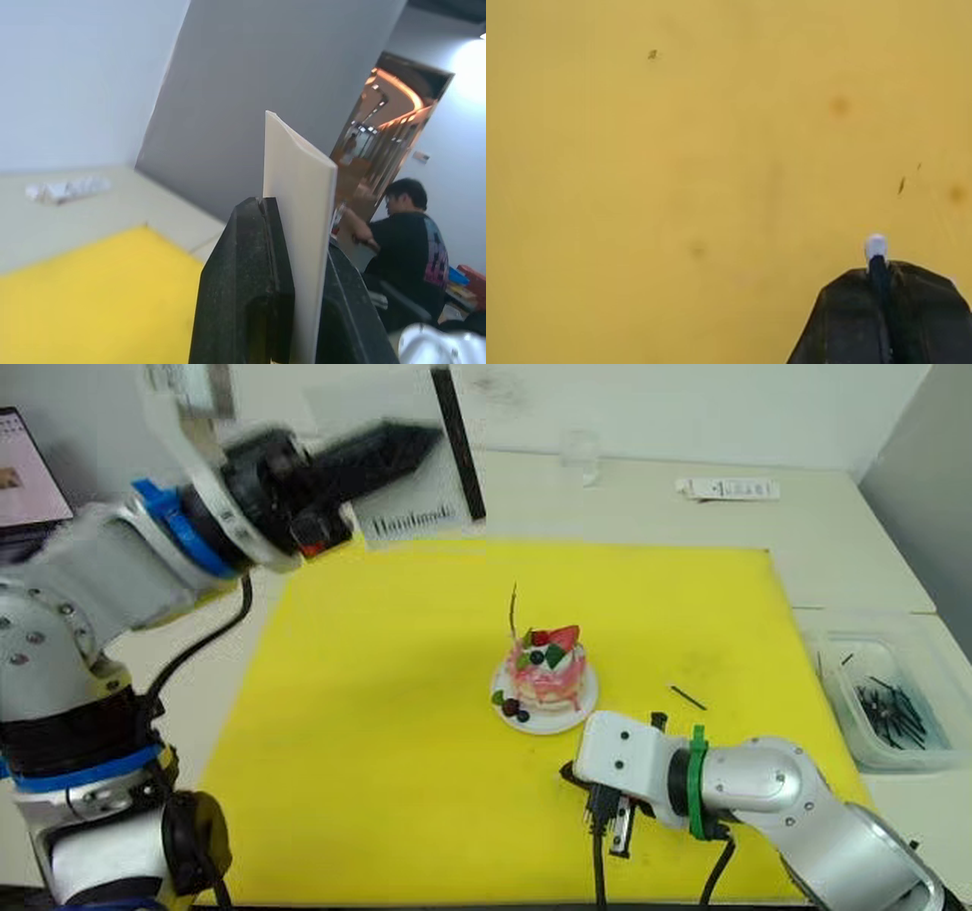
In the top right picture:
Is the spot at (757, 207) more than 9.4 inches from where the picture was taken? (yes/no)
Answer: no
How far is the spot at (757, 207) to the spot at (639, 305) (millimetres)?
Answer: 37 millimetres
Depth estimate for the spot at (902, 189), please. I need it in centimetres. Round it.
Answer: 16 centimetres
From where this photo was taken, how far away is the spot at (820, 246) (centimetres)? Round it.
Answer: 15 centimetres
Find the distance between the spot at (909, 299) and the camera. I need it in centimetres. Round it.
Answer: 8 centimetres
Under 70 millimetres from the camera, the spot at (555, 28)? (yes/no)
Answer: no
